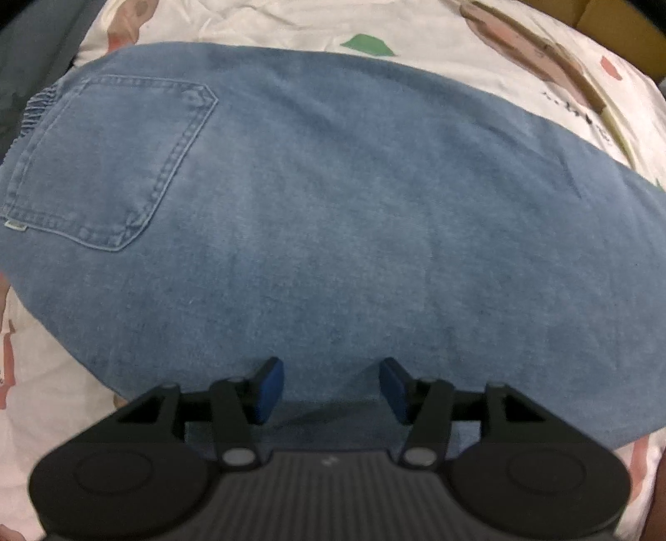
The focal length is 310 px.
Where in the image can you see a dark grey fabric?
(37,50)

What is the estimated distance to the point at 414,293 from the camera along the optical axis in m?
0.141

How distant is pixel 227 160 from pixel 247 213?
0.038 m

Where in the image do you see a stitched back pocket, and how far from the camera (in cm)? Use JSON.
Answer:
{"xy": [108, 162], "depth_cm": 14.4}

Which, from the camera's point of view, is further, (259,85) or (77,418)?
(259,85)

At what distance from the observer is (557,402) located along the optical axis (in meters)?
0.127

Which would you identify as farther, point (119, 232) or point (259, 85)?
point (259, 85)

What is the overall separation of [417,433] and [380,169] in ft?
0.433

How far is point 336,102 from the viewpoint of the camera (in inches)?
6.54

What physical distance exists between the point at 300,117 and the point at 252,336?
0.128 metres

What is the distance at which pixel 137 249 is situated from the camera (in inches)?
5.45

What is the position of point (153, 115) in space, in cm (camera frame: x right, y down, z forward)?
(-11.4, -11.6, 15.5)

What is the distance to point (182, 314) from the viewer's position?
136 millimetres

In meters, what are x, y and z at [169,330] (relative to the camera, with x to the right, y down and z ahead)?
(-0.076, 0.018, 0.133)

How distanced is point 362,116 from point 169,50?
0.564ft

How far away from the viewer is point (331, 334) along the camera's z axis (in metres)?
0.138

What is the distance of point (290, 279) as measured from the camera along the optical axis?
14.3 cm

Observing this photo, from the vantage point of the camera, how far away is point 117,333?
0.128 metres
